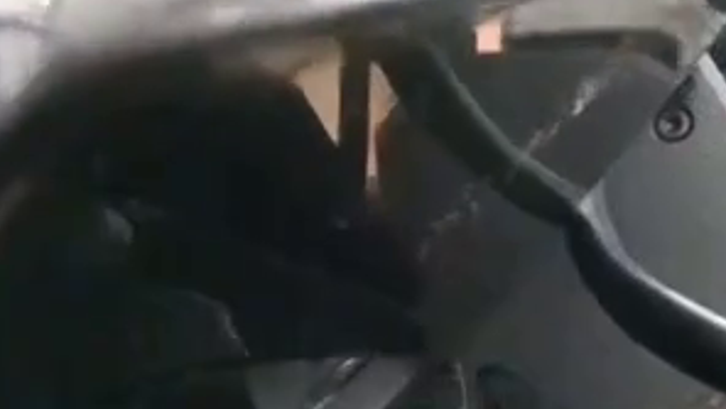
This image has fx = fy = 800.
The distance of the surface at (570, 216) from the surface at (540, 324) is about two centimetres.
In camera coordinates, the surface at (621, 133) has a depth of thirteen centimetres.
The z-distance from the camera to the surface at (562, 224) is thirteen centimetres.
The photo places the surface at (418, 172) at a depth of twelve centimetres.
